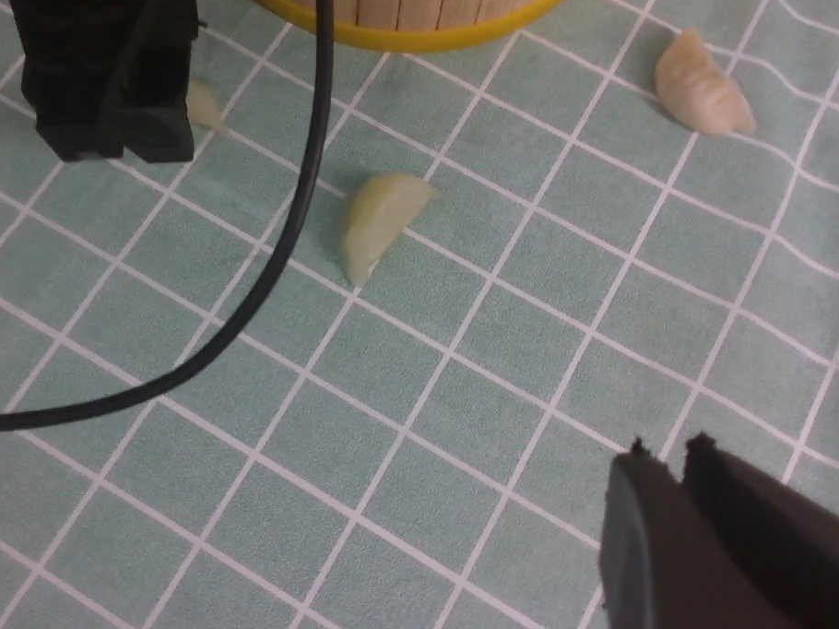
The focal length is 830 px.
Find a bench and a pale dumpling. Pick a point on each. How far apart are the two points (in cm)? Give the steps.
Bench: pixel (525, 334), depth ≈ 36.2 cm
Pale dumpling: pixel (701, 94), depth ≈ 37.9 cm
Gap in the image plane ≈ 13.5 cm
Depth gap = 37.9 - 36.2 = 1.7 cm
Distance = √(gap in the image plane² + depth gap²) = √(13.5² + 1.7²) = 13.6 cm
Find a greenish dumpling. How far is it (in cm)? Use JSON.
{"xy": [379, 224], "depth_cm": 35.7}
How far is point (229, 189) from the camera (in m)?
0.381
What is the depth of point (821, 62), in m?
0.409
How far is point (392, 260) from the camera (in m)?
0.373
